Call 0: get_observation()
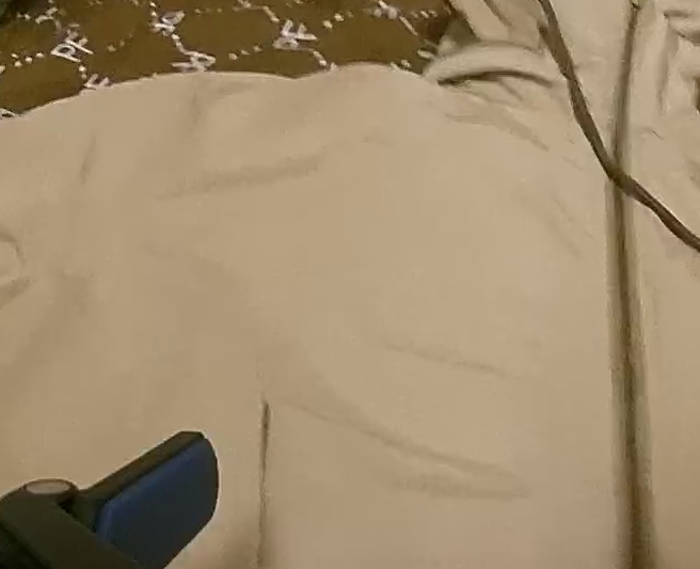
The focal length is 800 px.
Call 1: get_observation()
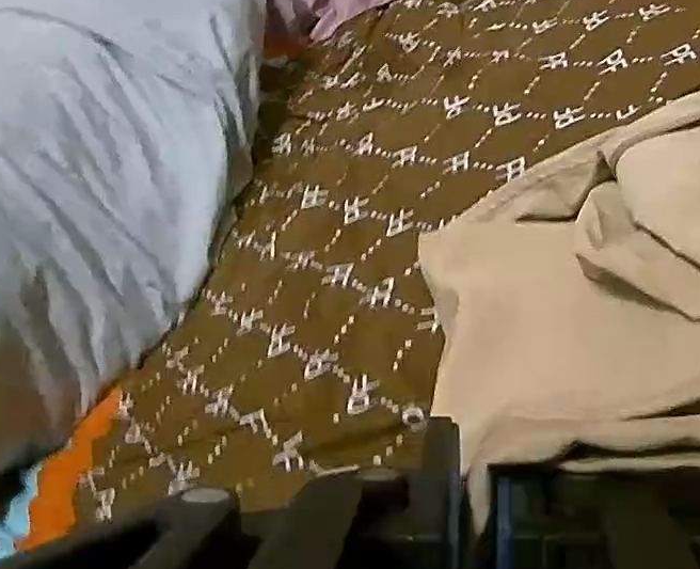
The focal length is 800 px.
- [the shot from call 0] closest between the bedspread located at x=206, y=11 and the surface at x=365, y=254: the surface at x=365, y=254
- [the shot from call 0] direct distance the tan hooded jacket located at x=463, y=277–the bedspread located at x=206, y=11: 383 millimeters
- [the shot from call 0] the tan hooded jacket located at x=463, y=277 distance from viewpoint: 301 millimeters
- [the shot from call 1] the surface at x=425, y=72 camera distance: 839 millimeters
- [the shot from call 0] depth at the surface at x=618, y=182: 351 millimeters
